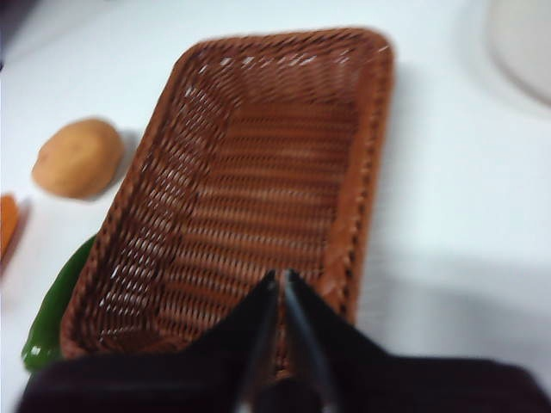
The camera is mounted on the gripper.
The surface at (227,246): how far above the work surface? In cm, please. 1.7 cm
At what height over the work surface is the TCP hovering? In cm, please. 16.5 cm
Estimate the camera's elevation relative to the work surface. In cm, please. 28.3 cm
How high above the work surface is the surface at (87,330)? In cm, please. 6.2 cm
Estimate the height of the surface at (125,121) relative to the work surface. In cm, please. 0.0 cm
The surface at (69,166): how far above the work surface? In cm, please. 5.2 cm
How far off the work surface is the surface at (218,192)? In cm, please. 1.7 cm
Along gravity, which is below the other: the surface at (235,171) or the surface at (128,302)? The surface at (235,171)
